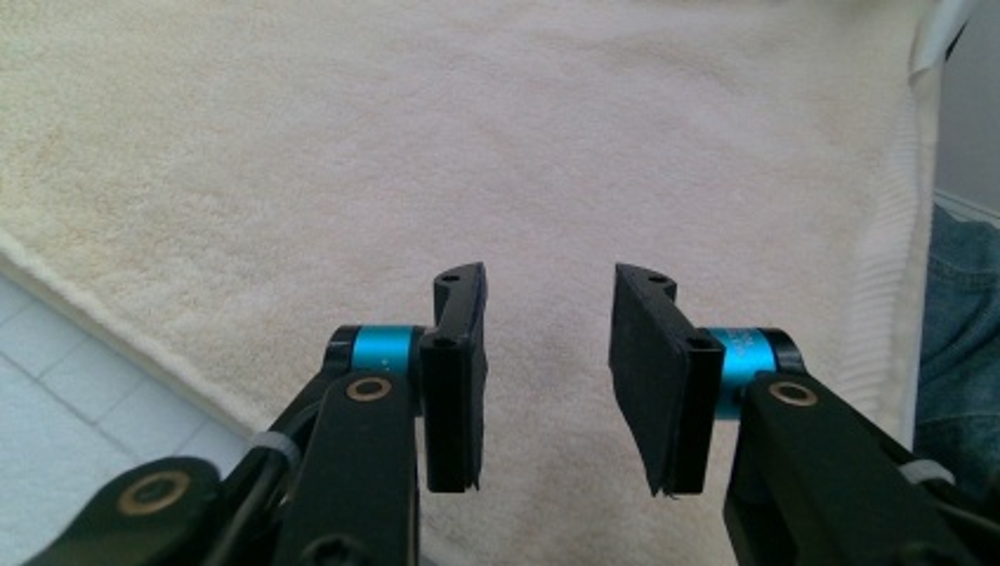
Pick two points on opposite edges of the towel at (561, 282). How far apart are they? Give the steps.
Actual size ≈ 29.3 cm
Edge pixels: (31, 282), (918, 282)
Apparent size = 918 - 31 = 887 px
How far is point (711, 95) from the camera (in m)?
0.235
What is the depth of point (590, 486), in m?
0.132
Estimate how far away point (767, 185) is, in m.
0.203
